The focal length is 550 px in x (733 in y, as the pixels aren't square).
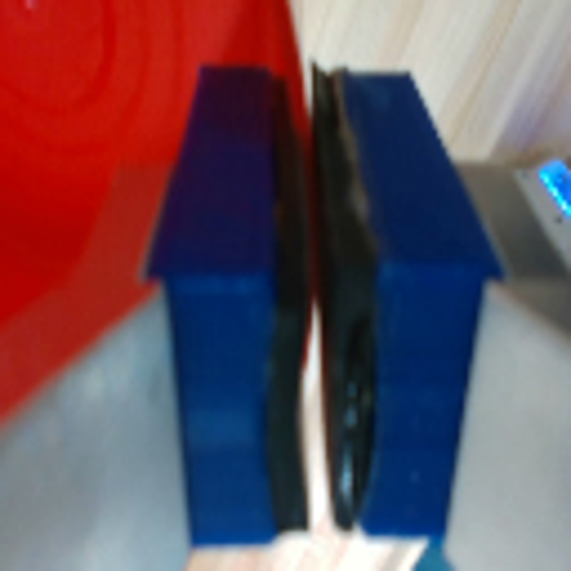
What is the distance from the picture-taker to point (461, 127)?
0.62 m

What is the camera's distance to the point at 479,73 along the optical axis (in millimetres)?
595

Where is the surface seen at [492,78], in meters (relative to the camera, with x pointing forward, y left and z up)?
(0.595, -0.221, 0.165)

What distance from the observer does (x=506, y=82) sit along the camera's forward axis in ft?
1.96

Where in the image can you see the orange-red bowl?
(100, 158)

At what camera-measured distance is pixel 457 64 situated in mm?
594

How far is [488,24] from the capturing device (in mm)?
578

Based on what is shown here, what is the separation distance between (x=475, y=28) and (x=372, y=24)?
10.6 cm

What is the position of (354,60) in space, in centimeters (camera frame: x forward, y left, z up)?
(60.0, -7.4, 18.2)

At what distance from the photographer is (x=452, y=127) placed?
61.8 cm

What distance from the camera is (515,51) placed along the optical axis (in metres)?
0.58

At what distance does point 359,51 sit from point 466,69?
0.378 ft

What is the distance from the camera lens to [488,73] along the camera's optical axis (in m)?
0.59

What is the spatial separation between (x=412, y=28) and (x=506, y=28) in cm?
9.6
